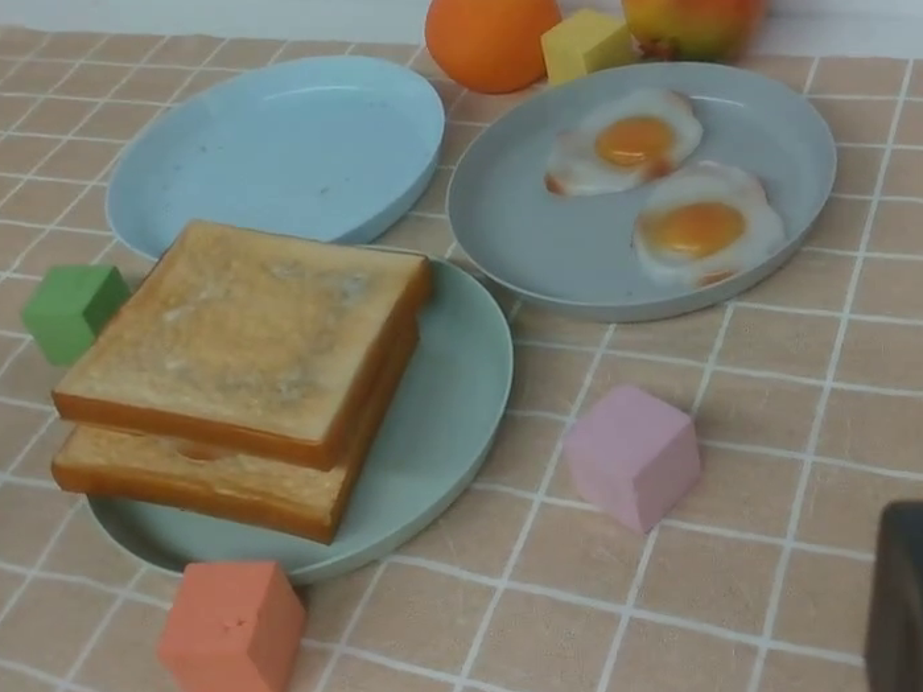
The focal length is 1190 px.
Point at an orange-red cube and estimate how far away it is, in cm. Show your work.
Location: (234, 618)
Endpoints: (163, 630), (302, 634)
Apparent span = sqrt((302 - 163)^2 + (634 - 630)^2) = 139 px
Real span ≈ 4.8 cm
Depth = focal length * real span / apparent span = 1190 * 4.8 / 139 = 41.1 cm
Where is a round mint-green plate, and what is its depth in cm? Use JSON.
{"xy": [433, 440], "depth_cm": 49.7}
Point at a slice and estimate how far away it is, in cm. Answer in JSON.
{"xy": [234, 357], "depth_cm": 48.1}
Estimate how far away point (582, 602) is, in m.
0.428
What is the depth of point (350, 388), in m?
0.464
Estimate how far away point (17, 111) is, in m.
0.780
